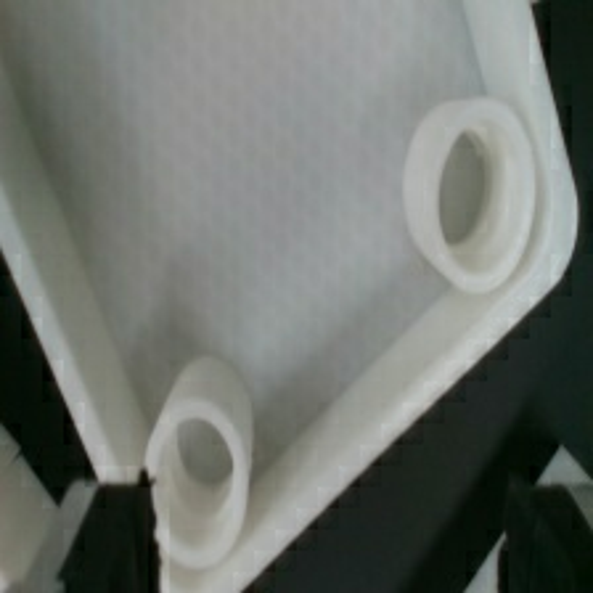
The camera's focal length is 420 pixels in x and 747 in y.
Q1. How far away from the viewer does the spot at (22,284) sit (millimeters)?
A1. About 125 millimeters

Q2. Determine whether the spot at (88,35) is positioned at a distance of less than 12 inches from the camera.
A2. Yes

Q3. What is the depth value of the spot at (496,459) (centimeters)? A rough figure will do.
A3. About 17 centimeters

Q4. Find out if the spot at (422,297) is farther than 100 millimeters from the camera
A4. Yes

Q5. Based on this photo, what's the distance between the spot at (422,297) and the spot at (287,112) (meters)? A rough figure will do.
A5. About 0.06 meters

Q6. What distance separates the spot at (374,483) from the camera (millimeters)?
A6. About 165 millimeters

